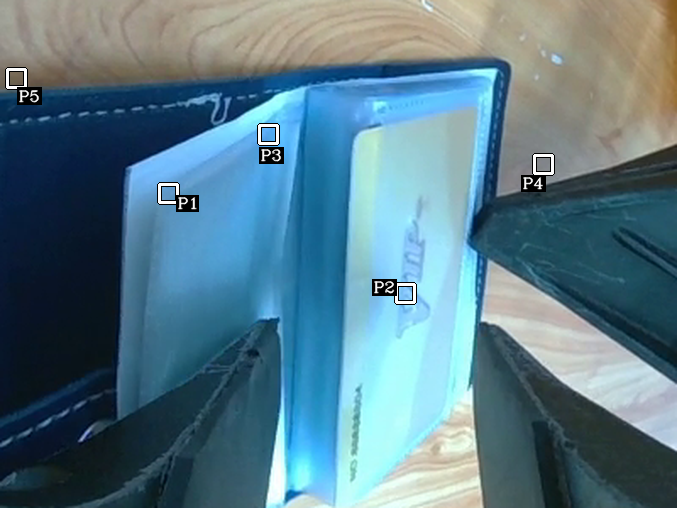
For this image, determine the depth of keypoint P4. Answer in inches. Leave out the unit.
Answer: 9.9
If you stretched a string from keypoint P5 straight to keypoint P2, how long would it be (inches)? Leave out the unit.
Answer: 3.6
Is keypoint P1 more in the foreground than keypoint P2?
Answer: Yep.
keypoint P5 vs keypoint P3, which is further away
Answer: keypoint P3
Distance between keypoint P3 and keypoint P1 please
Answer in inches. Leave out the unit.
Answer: 1.1
